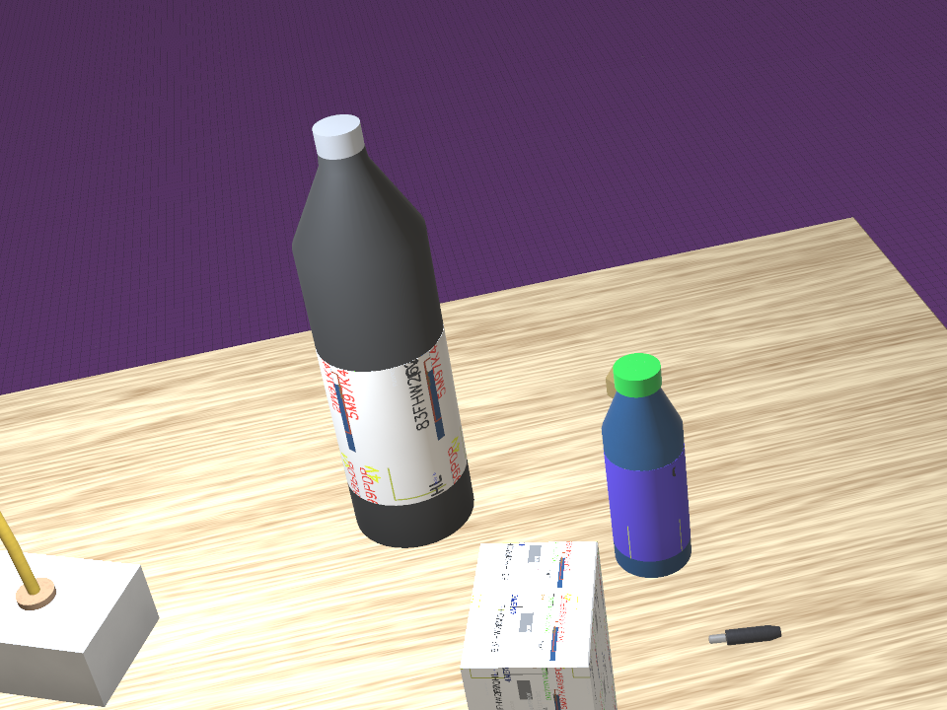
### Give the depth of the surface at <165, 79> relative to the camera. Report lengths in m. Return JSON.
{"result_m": 4.272}

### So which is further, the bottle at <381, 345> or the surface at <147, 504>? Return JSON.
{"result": "surface at <147, 504>"}

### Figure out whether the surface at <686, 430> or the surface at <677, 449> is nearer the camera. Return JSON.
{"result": "surface at <677, 449>"}

